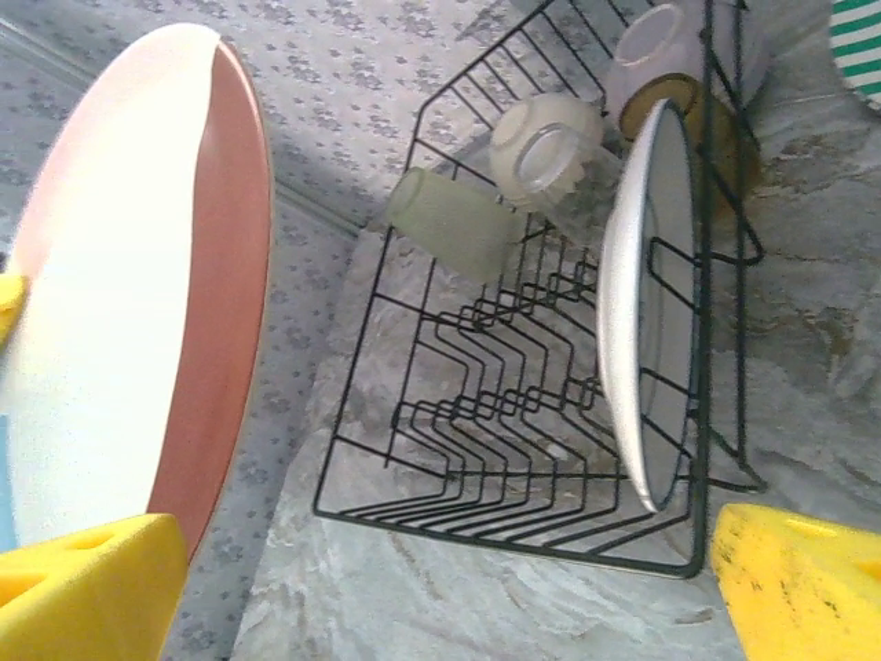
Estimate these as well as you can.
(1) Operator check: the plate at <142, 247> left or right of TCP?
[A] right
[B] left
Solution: [B] left
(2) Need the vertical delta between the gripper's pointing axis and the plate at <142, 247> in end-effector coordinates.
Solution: 0.4 inches up
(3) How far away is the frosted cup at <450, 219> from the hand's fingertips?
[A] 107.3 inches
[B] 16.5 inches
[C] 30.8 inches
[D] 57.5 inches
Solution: [B] 16.5 inches
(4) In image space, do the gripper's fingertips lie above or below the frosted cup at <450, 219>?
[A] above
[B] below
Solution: [B] below
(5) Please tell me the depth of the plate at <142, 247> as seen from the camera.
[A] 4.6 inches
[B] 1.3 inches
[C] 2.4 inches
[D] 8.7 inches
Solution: [D] 8.7 inches
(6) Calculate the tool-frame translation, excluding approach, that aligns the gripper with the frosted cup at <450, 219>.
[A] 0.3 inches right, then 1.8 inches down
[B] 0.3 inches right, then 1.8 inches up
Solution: [A] 0.3 inches right, then 1.8 inches down
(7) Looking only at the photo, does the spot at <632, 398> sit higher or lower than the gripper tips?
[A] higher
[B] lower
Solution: [A] higher
